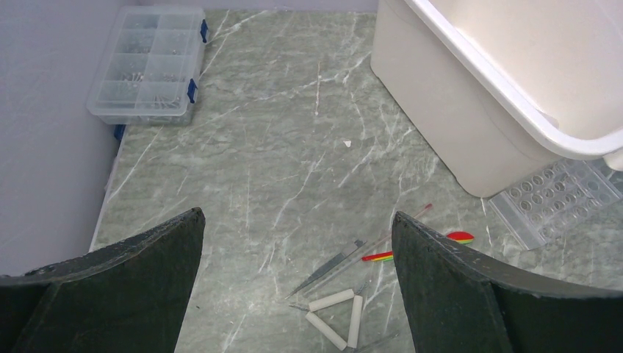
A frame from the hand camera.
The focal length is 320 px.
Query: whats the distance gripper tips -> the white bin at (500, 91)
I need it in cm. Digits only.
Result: 23.4
